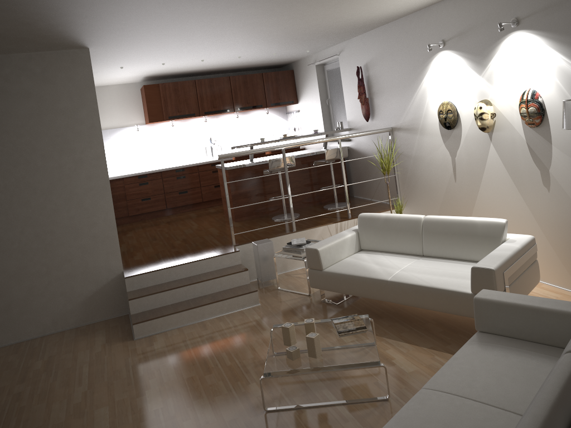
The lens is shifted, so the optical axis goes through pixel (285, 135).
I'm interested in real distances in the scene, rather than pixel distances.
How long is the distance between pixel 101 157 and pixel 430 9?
385 cm

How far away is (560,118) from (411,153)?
214cm

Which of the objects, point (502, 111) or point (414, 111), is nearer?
point (502, 111)

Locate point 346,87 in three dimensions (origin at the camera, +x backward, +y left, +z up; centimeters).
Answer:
(-733, -91, 72)

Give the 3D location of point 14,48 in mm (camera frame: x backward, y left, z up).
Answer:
(-4537, 2521, 815)

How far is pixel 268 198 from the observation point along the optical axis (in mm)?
7064

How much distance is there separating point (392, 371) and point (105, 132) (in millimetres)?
6635

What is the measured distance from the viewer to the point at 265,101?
349 inches

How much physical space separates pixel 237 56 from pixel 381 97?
217 centimetres

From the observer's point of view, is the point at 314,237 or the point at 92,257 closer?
the point at 92,257

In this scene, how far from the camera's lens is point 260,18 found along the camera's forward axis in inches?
186

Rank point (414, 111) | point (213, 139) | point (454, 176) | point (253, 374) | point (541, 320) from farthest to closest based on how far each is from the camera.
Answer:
point (213, 139) → point (414, 111) → point (454, 176) → point (253, 374) → point (541, 320)

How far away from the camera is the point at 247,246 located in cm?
561

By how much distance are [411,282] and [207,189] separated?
16.9 ft

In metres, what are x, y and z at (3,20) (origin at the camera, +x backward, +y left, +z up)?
(-3.58, 2.07, 0.84)

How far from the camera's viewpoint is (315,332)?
3200 mm

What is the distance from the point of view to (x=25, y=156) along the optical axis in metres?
4.81

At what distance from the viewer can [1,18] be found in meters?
3.51

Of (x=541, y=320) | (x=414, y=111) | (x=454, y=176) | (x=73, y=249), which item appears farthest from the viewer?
(x=414, y=111)

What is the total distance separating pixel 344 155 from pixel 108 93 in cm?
436

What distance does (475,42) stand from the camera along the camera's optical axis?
4.78 metres

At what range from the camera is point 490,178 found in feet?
15.9

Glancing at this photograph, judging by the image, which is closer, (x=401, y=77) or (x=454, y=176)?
(x=454, y=176)
